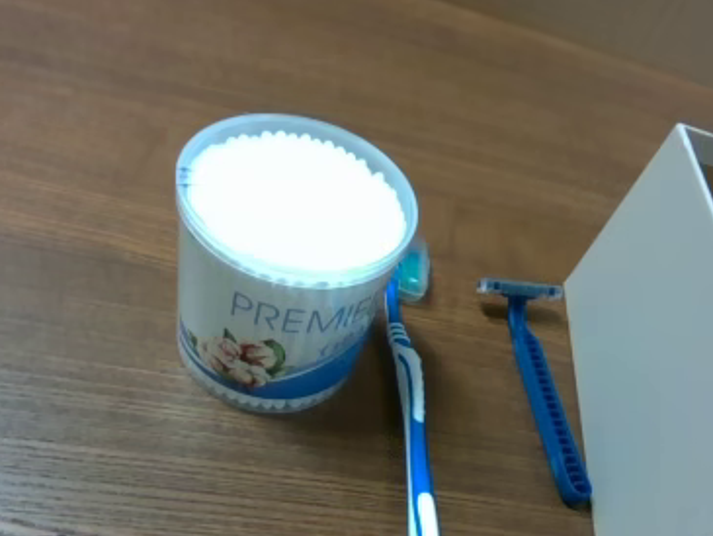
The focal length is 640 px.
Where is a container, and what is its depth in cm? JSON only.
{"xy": [272, 317], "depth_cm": 20.2}
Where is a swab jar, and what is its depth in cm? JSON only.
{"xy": [293, 196], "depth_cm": 21.0}
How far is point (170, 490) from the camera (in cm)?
22.1
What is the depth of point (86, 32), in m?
0.377
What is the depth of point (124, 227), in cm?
29.0
